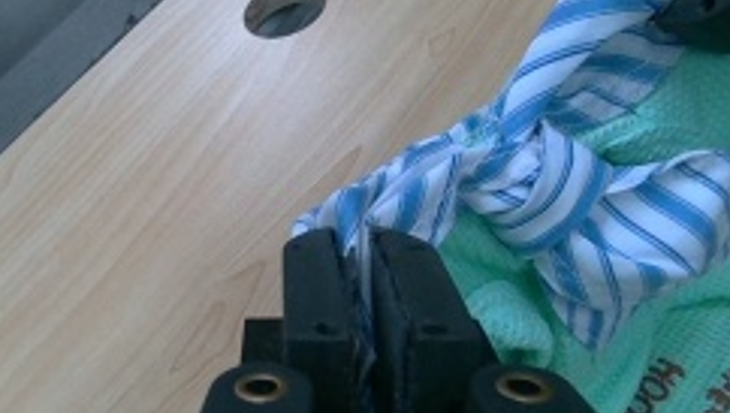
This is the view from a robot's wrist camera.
**Of the two, point column 375, row 128 and point column 475, row 188, which one is farther back? Reply in plain English.**
Out of point column 375, row 128 and point column 475, row 188, the one further from the camera is point column 375, row 128.

**Could you work out the distance between point column 321, row 408 and the strip located at column 550, row 170? Reply in plain English.**
The direct distance between point column 321, row 408 and the strip located at column 550, row 170 works out to 2.3 inches.

**Say whether the strip located at column 550, row 170 sits closer to the lens than point column 698, row 411 does. (yes/no)**
Yes.

**I'd like the distance from the camera to point column 173, row 4. Reply in plain English.**
Relative to the camera, point column 173, row 4 sits at a depth of 15.8 inches.

**If you measured from the camera, would point column 131, row 104 or point column 321, row 408 be closer? Reply in plain English.**
Looking at point column 131, row 104 and point column 321, row 408, what sits nearer the lens is point column 321, row 408.

**need distance point column 375, row 128 to point column 101, row 254
Reply in plain English.**
The distance of point column 375, row 128 from point column 101, row 254 is about 5.7 inches.

**Is point column 101, row 254 more than 5.3 inches from where the picture was taken? (yes/no)**
Yes.

